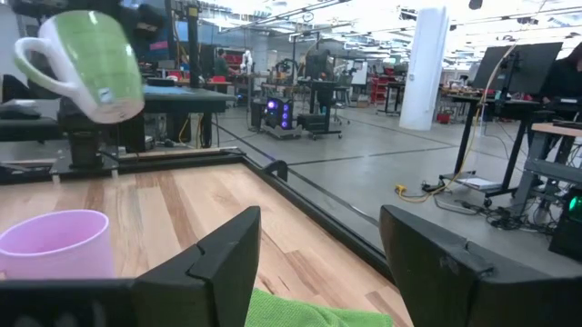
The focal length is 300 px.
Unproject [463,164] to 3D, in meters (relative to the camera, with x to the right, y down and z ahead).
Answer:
(1.962, -0.003, 3.349)

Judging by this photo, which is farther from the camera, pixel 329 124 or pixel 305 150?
pixel 329 124

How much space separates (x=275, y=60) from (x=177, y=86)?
4.34 meters

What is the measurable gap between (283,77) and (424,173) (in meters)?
3.06

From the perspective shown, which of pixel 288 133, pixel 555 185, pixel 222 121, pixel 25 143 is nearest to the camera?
pixel 25 143

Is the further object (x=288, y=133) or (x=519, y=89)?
(x=288, y=133)

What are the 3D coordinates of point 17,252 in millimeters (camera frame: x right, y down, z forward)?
(-260, 83, 277)

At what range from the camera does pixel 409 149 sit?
4.68 meters

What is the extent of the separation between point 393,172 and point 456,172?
26.99 inches

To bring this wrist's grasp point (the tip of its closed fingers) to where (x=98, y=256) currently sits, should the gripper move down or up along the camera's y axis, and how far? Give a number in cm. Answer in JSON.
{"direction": "down", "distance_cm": 7.1}

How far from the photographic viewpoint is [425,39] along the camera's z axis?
16.442ft

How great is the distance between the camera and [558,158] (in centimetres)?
233.2

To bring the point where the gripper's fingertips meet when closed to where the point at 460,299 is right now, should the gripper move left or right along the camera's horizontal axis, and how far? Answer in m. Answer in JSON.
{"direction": "right", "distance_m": 0.026}

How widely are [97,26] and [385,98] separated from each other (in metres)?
6.33

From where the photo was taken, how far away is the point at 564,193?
234.5 cm

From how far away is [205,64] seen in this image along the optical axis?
5044 mm

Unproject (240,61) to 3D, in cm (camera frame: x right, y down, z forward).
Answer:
(-91.9, -187.1, 530.5)

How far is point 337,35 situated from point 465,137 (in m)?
3.47

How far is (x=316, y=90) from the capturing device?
16.601 ft

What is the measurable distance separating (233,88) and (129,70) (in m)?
5.14

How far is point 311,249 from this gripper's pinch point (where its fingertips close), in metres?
0.35

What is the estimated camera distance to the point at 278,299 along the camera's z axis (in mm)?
267

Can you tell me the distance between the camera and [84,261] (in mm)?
270

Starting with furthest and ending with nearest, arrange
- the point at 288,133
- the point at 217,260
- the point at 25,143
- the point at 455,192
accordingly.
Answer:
the point at 288,133
the point at 455,192
the point at 25,143
the point at 217,260

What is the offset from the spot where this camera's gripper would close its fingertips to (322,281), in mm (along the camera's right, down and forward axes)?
(29, 130, 267)

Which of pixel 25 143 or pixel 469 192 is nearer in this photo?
pixel 25 143

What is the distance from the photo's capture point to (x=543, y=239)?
7.392 ft
